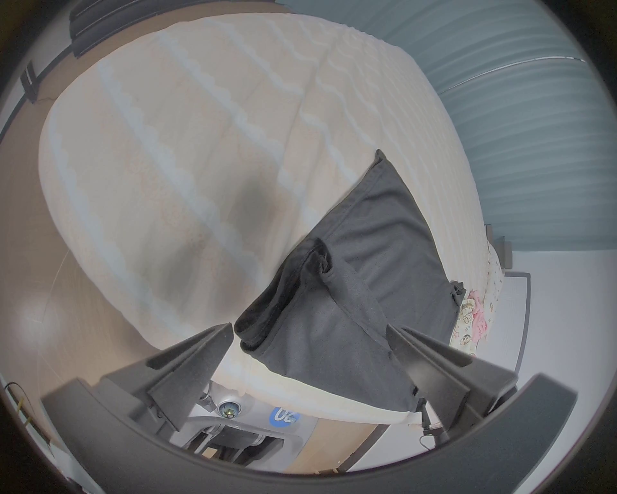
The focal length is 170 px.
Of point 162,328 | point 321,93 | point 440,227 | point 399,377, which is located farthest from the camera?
point 440,227

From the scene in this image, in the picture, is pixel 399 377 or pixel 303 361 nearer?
pixel 303 361

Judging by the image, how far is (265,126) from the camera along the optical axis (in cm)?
13.5

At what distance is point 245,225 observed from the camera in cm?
12.7

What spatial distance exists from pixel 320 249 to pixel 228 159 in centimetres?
11.2

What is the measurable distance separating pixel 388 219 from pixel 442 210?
10.60 inches

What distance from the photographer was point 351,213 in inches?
7.08

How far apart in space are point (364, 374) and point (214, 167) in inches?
11.60

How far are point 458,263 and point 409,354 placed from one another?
0.550 m

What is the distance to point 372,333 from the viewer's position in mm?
191

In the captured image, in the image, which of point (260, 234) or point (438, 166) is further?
point (438, 166)

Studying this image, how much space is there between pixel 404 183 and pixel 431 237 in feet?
0.416

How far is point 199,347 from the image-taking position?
2.23 inches

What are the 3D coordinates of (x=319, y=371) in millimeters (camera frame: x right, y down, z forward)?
(12, 136, 157)

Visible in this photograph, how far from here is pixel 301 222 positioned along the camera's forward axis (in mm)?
152

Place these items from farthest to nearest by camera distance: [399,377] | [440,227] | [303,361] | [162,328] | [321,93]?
[440,227] → [399,377] → [321,93] → [303,361] → [162,328]

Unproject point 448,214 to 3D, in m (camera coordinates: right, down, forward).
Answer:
(0.383, -0.087, 0.371)

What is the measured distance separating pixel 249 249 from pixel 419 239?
267mm

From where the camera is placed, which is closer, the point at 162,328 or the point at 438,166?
the point at 162,328

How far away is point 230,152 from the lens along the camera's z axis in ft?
0.396

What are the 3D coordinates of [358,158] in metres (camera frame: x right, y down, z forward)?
(0.065, -0.114, 0.195)

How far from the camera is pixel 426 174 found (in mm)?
304

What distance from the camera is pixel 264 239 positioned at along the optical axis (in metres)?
0.135
